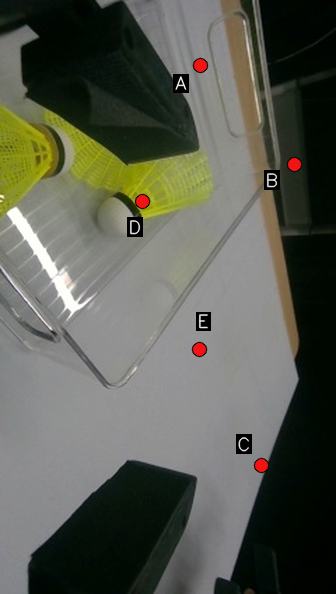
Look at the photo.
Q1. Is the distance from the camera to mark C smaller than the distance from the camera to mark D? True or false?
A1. False.

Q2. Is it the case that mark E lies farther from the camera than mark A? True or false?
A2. True.

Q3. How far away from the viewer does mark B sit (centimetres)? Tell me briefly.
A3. The depth is 153.1 cm.

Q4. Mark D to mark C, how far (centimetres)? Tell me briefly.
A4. Around 57.1 cm, point to point.

